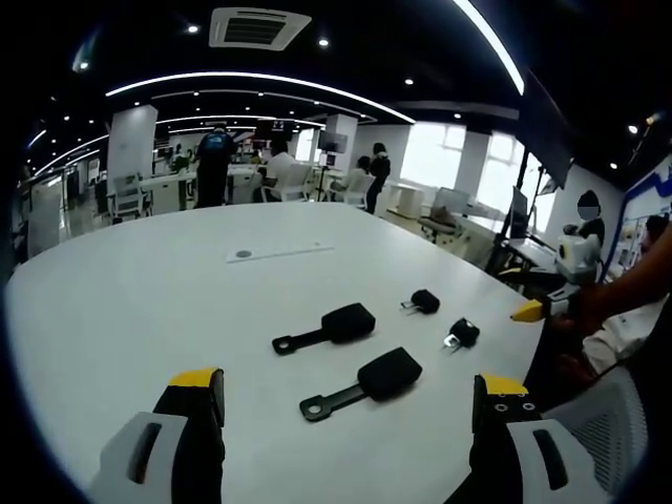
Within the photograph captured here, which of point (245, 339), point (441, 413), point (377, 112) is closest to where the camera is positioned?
point (441, 413)

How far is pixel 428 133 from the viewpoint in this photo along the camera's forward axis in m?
4.313

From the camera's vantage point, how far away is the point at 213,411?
0.063m

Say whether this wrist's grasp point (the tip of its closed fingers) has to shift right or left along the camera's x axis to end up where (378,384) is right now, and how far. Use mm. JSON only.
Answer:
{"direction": "right", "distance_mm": 34}

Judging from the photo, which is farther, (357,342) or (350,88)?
(350,88)

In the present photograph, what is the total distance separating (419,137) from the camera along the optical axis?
4.543m

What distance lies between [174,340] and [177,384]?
251mm

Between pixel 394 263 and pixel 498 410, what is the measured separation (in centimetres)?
55.7

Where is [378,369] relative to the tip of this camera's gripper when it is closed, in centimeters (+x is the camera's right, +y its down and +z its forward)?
(3.5, 6.1, 13.5)

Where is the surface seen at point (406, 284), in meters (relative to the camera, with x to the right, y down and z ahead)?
(0.141, 0.031, 0.511)

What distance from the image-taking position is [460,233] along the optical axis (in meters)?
2.347

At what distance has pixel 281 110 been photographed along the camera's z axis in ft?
16.121

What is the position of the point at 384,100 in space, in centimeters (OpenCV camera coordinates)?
(83.8, -377.9, 382.2)

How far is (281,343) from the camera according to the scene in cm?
28.7

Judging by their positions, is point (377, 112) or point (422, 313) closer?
point (422, 313)

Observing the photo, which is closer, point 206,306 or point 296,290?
point 206,306

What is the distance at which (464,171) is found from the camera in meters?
3.904

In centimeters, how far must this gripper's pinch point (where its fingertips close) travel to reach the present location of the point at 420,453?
17.1

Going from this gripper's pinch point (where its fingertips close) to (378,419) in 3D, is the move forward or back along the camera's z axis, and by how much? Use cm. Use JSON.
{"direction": "forward", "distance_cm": 9.8}

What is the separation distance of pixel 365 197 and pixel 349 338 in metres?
3.157

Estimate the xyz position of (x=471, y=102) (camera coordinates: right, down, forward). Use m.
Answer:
(2.184, -2.947, 2.591)

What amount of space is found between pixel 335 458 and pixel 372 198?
3.454 metres

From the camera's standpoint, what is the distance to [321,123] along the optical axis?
533.4cm

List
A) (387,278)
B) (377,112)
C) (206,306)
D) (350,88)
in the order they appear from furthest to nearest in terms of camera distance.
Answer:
(377,112) → (350,88) → (387,278) → (206,306)

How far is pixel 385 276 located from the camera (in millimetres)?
526

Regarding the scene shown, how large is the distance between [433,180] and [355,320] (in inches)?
199.39

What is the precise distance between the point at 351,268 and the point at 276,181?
7.630 ft
